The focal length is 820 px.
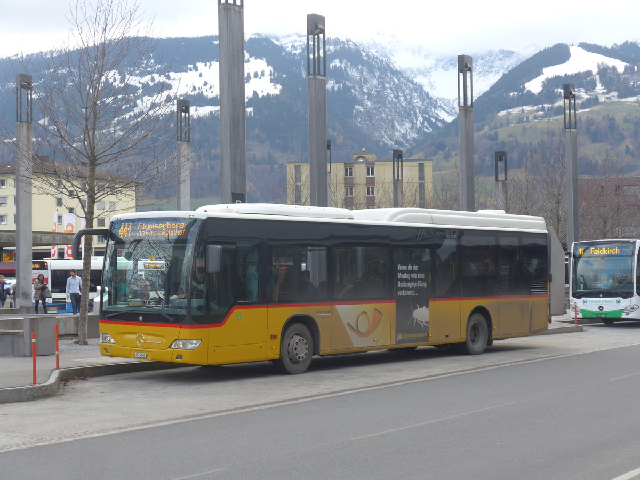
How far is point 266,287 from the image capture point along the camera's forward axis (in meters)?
13.9

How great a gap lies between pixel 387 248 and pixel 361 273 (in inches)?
37.2

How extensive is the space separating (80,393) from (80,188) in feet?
23.7

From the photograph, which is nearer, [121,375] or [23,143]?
[121,375]

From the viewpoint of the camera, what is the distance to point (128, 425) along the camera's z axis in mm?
9469

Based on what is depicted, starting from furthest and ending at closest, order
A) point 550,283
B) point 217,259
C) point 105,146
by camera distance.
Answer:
point 550,283
point 105,146
point 217,259

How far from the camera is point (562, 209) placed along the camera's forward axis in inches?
2099

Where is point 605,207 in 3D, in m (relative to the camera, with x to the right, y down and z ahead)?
(18.78, -2.16, 53.59)

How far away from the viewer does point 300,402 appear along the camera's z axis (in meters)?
11.2

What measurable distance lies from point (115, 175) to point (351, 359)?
8294 millimetres

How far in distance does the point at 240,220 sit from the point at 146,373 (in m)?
3.47

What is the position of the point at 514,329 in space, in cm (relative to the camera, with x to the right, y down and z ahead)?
(464, 213, 1939)

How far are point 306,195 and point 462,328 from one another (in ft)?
177

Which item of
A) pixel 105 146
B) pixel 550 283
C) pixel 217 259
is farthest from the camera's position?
pixel 550 283

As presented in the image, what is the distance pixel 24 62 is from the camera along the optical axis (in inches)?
898

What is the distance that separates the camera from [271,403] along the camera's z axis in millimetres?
11094

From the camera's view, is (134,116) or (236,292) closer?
(236,292)

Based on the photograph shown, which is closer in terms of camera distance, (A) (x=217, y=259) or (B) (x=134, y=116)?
(A) (x=217, y=259)

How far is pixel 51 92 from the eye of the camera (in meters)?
19.1

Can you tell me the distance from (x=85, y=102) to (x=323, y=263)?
742 cm

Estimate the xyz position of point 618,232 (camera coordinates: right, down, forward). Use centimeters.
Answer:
(2152, -56, 5878)

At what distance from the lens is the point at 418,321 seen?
55.2 ft

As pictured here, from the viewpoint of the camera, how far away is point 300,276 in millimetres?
14516
